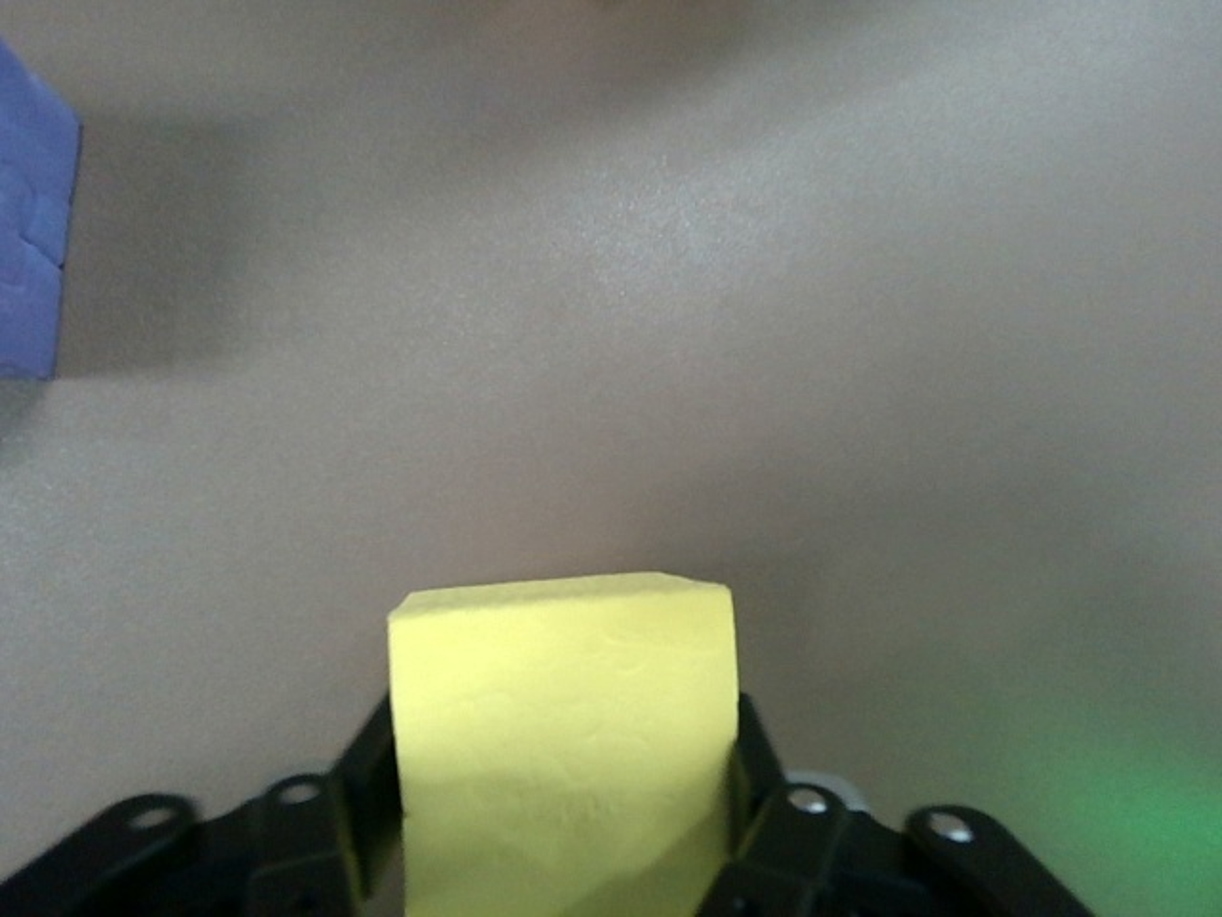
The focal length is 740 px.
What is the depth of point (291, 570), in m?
0.169
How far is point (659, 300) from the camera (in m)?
0.195
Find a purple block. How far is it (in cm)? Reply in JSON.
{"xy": [41, 128], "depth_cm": 15.6}
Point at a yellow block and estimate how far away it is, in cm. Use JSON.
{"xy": [566, 707], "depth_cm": 12.7}
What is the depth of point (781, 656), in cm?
19.3
